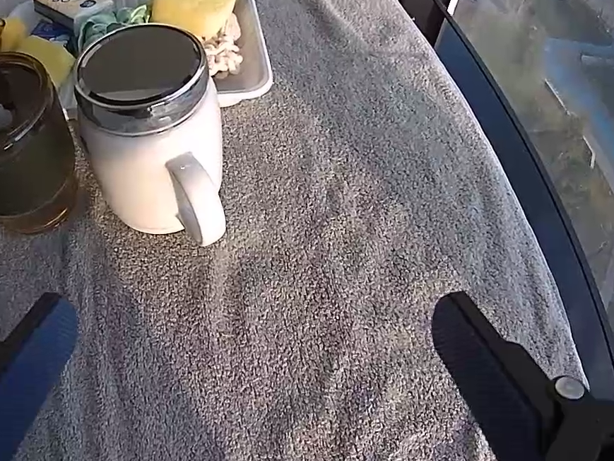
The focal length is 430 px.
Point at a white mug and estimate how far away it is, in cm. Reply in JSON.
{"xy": [147, 100], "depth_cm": 20.7}
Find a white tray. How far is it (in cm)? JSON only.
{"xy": [253, 81], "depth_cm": 35.6}
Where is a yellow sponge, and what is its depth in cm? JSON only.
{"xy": [194, 5], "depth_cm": 36.3}
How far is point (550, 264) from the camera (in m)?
0.288
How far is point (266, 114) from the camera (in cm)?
36.4
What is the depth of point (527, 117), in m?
0.760
